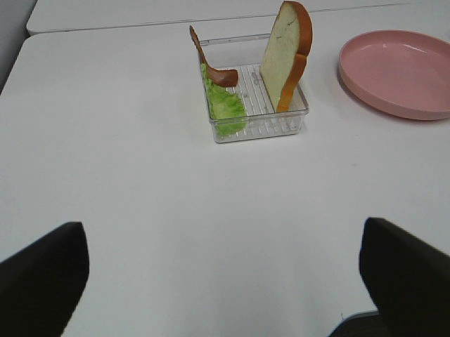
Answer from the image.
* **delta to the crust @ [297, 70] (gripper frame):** right 10 cm, up 1 cm, forward 36 cm
